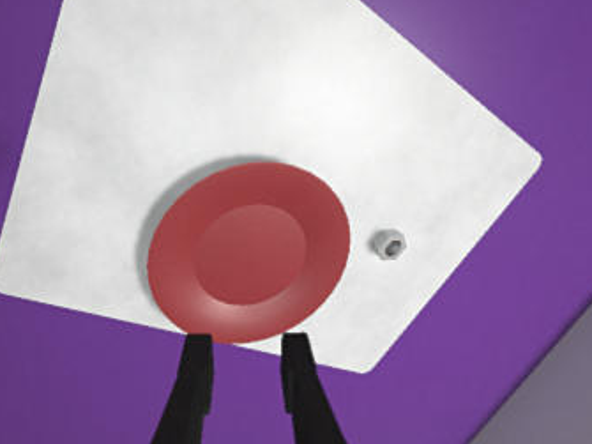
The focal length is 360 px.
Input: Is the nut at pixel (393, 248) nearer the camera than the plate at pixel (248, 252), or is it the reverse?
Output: The plate
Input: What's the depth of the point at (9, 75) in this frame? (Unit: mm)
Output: Approximately 250 millimeters
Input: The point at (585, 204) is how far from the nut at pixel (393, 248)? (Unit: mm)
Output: Approximately 296 millimeters
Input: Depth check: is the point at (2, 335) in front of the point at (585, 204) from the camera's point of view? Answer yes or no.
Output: Yes
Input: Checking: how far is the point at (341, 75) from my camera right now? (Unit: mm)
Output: Approximately 346 millimeters
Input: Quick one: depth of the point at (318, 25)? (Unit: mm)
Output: Approximately 322 millimeters
